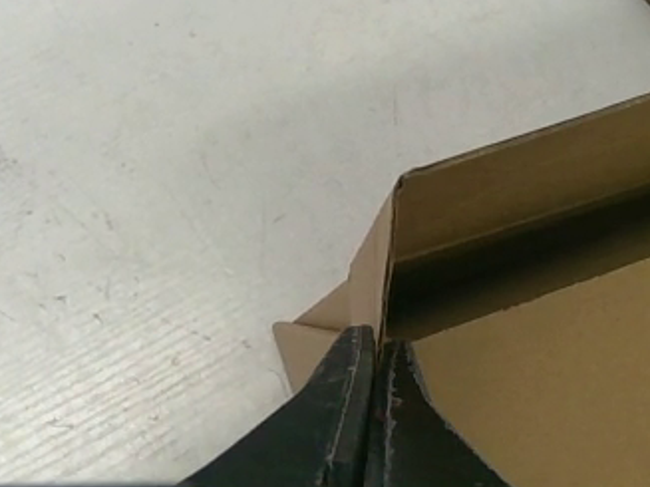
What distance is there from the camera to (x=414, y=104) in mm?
390

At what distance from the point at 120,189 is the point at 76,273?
4.2cm

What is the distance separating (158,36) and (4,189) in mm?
98

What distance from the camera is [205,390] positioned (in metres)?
0.35

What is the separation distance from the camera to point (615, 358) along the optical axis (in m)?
0.18

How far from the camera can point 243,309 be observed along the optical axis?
357mm

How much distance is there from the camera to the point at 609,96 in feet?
1.34

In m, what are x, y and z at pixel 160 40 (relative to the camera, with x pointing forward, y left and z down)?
(0.377, 0.076, -0.095)

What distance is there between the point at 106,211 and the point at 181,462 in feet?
0.38

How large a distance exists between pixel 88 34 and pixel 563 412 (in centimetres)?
28.7

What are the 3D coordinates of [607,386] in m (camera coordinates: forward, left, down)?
(0.182, -0.068, 0.035)

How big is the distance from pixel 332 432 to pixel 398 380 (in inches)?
0.92

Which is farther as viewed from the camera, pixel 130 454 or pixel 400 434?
pixel 130 454

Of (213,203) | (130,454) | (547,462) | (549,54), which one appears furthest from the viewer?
(549,54)

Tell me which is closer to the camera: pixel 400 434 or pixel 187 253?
pixel 400 434

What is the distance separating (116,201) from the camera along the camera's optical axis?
358 mm

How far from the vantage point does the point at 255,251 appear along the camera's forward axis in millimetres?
363

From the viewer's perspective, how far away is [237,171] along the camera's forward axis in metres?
0.37

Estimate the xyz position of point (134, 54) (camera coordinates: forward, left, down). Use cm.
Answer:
(37.4, 8.7, -8.7)

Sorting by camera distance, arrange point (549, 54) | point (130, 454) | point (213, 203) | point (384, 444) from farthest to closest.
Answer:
point (549, 54), point (213, 203), point (130, 454), point (384, 444)

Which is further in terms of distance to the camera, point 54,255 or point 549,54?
point 549,54

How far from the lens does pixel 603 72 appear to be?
0.41m

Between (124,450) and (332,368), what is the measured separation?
24.1 cm
